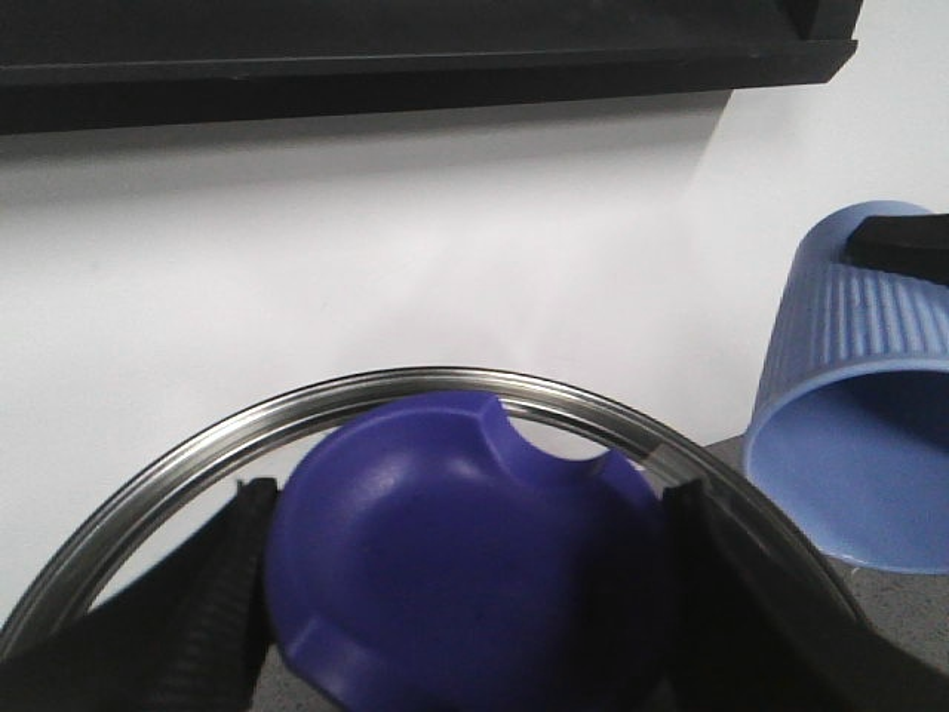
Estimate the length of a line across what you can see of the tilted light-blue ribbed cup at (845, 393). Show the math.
Real span ≈ 12.9 cm
Edges: (845, 208), (845, 561)
Apparent span = 561 − 208 = 353 px
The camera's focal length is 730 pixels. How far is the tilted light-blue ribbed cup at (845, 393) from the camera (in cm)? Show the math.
Depth = focal length × real span ÷ apparent span = 730 × 12.9 ÷ 353 = 26.7 cm
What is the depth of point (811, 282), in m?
0.247
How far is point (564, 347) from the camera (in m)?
0.484
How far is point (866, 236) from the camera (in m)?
0.238
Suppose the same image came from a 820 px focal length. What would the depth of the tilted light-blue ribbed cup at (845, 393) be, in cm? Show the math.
Depth = focal length × real span ÷ apparent span = 820 × 12.9 ÷ 353 = 30.0 cm
